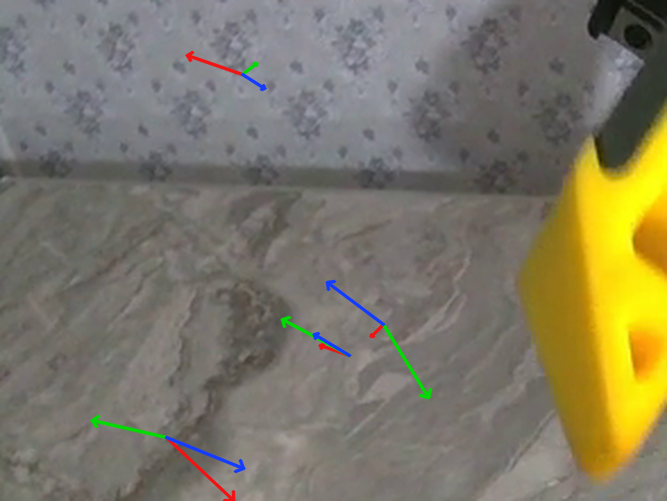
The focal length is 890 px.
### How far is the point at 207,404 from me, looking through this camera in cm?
~57.1 cm

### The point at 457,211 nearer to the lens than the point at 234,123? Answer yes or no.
yes

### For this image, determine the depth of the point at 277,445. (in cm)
~53.0 cm

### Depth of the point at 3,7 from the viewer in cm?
~88.4 cm

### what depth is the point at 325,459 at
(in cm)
~51.2 cm

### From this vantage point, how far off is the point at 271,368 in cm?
~59.1 cm

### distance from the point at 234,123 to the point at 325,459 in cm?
~43.9 cm

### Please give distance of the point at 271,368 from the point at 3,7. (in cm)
~49.5 cm

